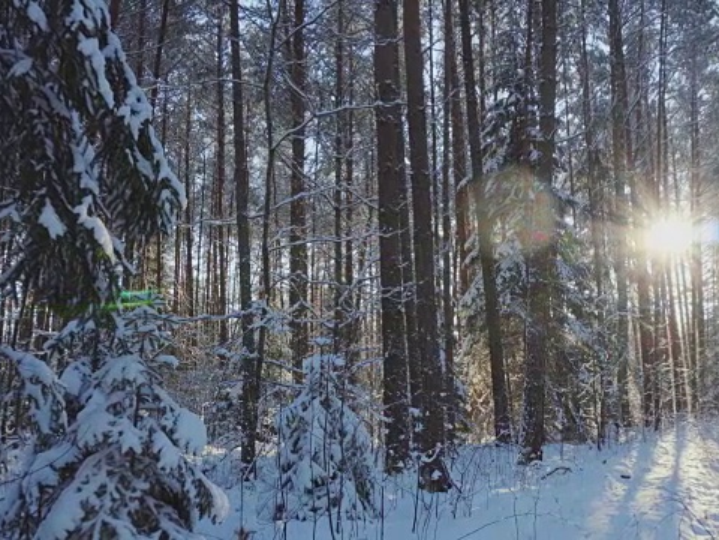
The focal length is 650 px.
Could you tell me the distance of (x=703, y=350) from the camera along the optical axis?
23055mm

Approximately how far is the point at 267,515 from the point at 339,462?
0.96 meters

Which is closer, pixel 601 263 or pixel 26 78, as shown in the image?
pixel 26 78

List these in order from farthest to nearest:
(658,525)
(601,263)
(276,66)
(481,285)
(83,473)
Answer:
(601,263)
(481,285)
(276,66)
(658,525)
(83,473)

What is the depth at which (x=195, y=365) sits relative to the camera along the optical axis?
11.2 m

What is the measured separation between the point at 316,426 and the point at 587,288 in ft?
32.3

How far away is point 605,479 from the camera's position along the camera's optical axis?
7.08 meters

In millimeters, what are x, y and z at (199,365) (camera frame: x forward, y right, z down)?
(10660, -2567, 1539)

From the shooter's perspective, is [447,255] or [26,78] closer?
[26,78]

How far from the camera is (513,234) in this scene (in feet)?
43.0

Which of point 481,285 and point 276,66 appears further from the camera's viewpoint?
point 481,285

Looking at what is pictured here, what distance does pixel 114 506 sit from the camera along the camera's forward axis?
3266mm

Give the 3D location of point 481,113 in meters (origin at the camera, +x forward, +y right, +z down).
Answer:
(15.92, 3.05, -3.90)

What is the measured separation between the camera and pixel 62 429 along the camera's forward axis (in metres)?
3.67

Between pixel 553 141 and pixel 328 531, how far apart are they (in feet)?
19.4

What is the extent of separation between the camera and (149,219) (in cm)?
408

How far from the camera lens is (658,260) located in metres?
19.1

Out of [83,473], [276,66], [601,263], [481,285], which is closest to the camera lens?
[83,473]

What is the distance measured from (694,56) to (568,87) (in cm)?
407

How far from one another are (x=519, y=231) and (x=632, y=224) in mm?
5924

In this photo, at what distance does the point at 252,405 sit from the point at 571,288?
8.05 meters

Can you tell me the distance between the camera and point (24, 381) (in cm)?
346

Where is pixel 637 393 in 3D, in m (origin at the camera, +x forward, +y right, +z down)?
(18.85, 8.34, 3.71)
